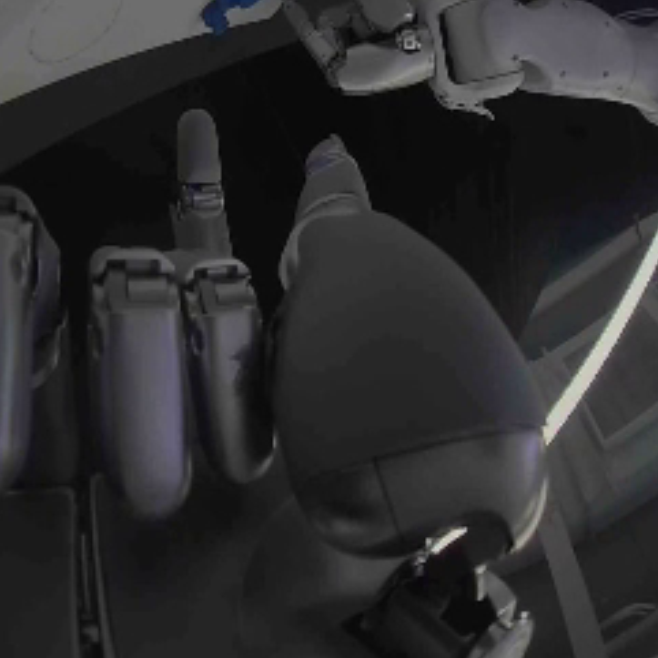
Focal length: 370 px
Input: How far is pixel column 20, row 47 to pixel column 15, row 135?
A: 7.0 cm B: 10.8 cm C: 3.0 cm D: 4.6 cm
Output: B
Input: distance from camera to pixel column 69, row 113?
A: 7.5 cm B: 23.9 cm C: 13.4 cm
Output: B
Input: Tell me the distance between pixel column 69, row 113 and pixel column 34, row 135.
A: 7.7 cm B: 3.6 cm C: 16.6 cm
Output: B
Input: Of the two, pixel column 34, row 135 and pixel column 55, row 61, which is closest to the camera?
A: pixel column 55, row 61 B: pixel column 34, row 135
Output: A
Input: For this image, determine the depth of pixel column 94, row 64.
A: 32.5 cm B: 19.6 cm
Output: B
